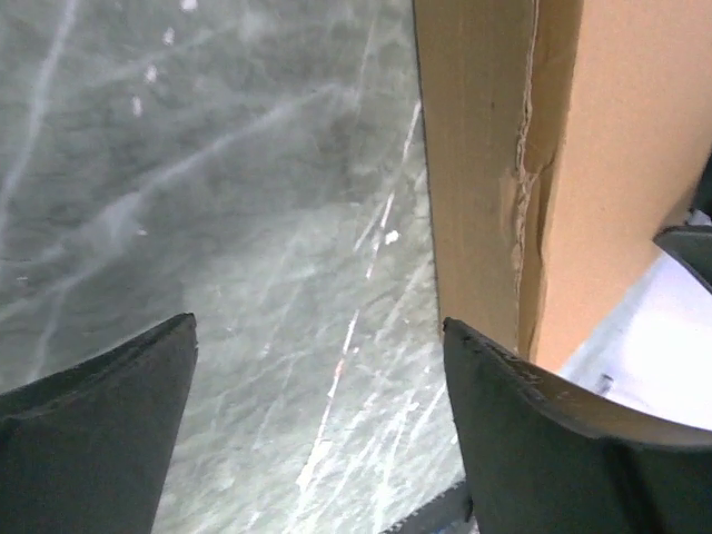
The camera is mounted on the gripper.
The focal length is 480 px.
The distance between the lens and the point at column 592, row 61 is 14.6 cm.
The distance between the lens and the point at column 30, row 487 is 6.6 cm.
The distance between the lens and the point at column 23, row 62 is 10.2 cm.
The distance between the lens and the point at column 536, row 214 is 17.3 cm.
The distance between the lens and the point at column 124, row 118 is 12.1 cm.
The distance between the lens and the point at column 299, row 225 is 17.9 cm.
